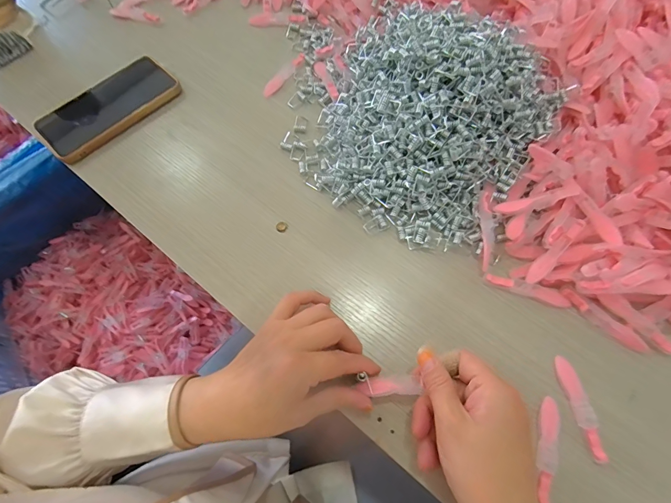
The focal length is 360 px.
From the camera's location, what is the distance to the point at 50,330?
812mm

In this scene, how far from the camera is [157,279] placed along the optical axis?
861 mm

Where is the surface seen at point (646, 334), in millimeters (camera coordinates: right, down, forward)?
(266, 71, 305)

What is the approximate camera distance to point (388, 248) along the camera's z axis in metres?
0.353

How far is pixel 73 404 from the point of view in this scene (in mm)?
281

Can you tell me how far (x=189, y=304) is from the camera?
31.72 inches

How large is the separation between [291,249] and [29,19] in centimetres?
51.5

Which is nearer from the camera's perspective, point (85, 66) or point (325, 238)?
point (325, 238)

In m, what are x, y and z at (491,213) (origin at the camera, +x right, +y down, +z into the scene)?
(0.152, -0.037, 0.346)

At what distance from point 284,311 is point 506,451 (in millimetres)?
183

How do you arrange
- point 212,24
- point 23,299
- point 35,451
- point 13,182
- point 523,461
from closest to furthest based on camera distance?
point 523,461 → point 35,451 → point 212,24 → point 13,182 → point 23,299

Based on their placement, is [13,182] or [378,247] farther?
[13,182]

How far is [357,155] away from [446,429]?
0.263 m

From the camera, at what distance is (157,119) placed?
419 mm

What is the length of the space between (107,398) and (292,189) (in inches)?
9.78

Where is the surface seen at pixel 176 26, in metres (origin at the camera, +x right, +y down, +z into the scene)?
(-0.215, -0.304, 0.483)

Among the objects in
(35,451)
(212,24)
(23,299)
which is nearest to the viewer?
(35,451)

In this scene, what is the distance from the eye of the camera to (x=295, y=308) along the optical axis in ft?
0.996

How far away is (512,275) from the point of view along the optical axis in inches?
13.21

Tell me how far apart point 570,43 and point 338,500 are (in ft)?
1.974

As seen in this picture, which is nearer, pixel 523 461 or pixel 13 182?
pixel 523 461

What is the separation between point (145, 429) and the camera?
263 millimetres

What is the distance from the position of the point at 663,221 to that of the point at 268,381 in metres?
0.370
